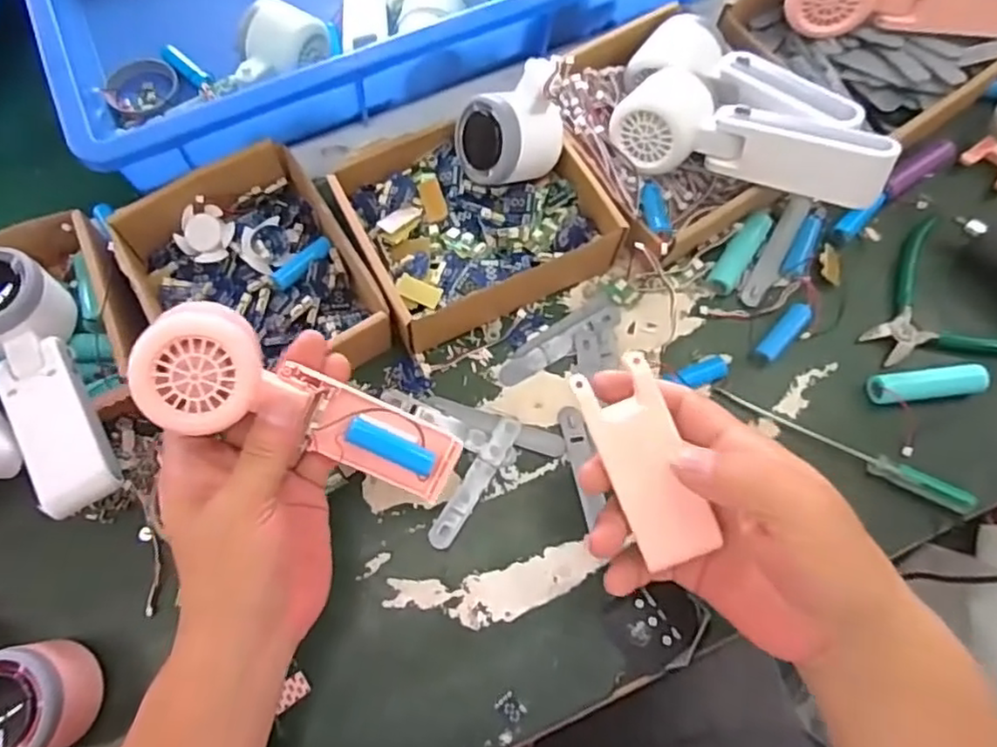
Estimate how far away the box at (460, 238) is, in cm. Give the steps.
Edge pixels: (367, 265), (588, 166)
Actual span ~ 17.2 cm
Span in the image = sqrt((588 - 367)**2 + (265 - 166)**2) = 242 px
Focal length ~ 650 px
Depth = focal length * actual span / span in the image = 650 * 17.2 / 242 = 46.2 cm
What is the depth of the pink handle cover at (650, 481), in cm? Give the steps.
Edge pixels: (578, 373), (664, 574)
Actual span ~ 10.7 cm
Span in the image = sqrt((664 - 578)**2 + (574 - 373)**2) = 219 px
Depth = focal length * actual span / span in the image = 650 * 10.7 / 219 = 31.8 cm
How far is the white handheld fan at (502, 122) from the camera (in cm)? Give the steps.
Edge pixels: (531, 58), (531, 181)
Actual span ~ 8.4 cm
Span in the image = 181 - 58 = 123 px
Depth = focal length * actual span / span in the image = 650 * 8.4 / 123 = 44.4 cm
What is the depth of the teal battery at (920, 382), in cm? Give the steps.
Edge pixels: (866, 392), (990, 377)
Actual span ~ 8.0 cm
Span in the image = sqrt((990 - 866)**2 + (392 - 377)**2) = 125 px
Depth = focal length * actual span / span in the image = 650 * 8.0 / 125 = 41.6 cm
